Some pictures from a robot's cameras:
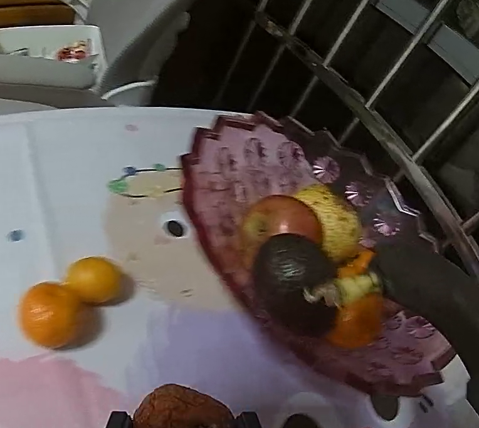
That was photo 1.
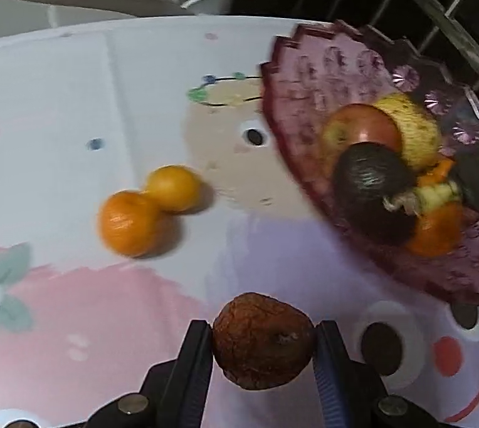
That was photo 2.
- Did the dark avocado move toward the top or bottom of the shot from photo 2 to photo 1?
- Bottom
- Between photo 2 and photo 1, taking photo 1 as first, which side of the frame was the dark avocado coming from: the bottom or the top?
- The bottom
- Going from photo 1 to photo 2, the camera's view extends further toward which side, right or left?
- Left
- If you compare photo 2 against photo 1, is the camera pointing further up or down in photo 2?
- Down
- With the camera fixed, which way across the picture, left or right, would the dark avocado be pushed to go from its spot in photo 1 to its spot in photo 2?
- Right
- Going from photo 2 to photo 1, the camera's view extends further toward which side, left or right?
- Right
